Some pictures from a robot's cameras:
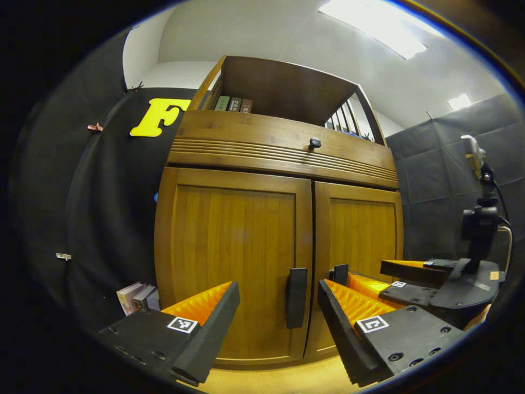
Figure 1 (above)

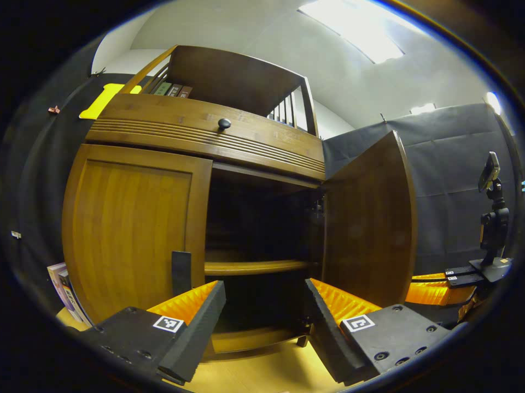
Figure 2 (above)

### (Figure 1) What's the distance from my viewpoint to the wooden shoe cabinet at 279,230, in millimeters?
297

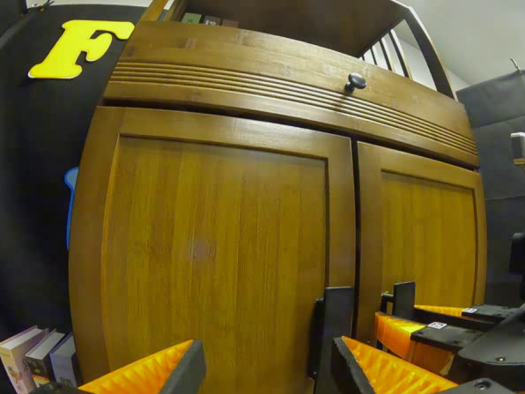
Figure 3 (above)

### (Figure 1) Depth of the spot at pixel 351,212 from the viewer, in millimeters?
328

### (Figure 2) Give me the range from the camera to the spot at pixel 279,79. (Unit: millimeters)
598

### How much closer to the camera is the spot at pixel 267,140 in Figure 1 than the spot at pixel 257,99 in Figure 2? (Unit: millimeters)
407

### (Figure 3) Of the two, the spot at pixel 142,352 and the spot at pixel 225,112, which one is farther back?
spot at pixel 225,112

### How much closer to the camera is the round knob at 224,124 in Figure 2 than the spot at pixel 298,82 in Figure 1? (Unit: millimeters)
279

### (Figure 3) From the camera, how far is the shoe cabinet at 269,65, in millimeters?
302

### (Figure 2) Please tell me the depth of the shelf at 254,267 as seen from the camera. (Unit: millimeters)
365

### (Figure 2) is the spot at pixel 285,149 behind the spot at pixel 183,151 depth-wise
Yes

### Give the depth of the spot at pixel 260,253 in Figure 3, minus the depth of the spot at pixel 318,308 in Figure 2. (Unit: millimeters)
162

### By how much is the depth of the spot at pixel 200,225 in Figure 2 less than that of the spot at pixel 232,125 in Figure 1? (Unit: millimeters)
55

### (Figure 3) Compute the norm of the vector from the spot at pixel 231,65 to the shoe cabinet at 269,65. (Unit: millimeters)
47

